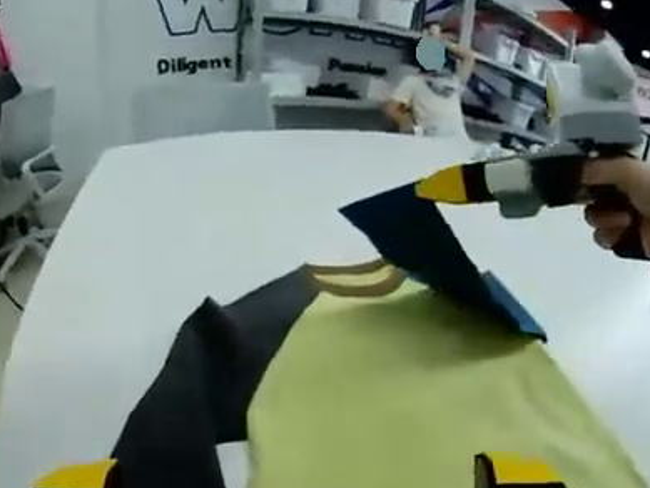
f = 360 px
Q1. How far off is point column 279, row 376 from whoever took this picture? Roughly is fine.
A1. 28 centimeters.

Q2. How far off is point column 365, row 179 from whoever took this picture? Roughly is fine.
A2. 73 centimeters.

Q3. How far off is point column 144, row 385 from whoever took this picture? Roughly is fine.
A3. 26 centimeters.

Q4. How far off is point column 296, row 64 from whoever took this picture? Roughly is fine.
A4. 218 centimeters.

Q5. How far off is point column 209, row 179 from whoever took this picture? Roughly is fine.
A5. 66 centimeters.

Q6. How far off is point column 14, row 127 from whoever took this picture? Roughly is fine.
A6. 134 centimeters.

